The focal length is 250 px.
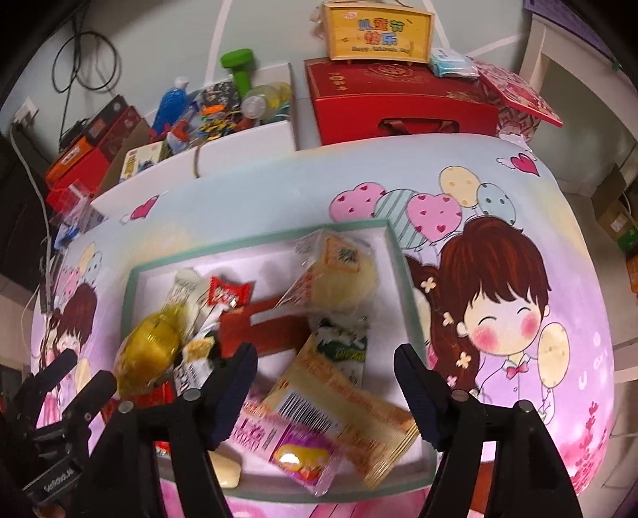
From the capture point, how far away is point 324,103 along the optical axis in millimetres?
282

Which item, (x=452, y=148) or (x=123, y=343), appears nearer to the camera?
(x=123, y=343)

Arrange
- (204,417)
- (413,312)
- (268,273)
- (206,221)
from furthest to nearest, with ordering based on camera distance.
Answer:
(206,221) → (268,273) → (413,312) → (204,417)

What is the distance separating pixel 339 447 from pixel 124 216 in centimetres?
43.8

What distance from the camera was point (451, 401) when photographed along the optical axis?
0.07 m

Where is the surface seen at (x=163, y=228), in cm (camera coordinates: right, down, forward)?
(-21.5, -7.1, 27.5)

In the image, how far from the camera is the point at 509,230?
0.21 meters

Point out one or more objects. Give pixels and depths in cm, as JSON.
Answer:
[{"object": "tan barcoded packet", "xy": [339, 414], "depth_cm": 12.3}, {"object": "pink-and-yellow sachet", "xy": [295, 454], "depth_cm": 13.8}]

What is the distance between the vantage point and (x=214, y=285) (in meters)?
0.22

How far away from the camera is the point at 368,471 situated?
0.12 m

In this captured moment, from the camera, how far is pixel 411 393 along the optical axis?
85mm

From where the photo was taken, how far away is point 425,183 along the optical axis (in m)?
0.25

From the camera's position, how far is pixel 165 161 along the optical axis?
0.28m

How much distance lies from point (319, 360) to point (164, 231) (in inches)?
10.69

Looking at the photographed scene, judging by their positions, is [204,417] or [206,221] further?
[206,221]

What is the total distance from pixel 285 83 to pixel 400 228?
0.44 meters

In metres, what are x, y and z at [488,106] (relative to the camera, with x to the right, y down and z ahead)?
(0.287, -0.304, 0.269)

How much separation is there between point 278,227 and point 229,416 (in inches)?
8.16
